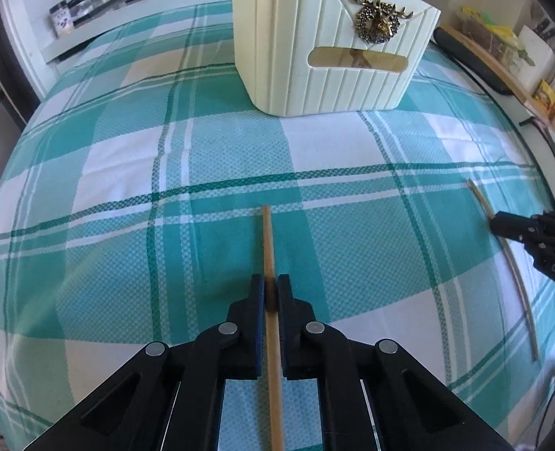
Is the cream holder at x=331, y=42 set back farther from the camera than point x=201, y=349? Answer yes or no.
yes

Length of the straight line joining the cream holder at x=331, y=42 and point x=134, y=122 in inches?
Best guess: 7.0 inches.

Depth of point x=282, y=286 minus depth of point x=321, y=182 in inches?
-2.0 inches, approximately.

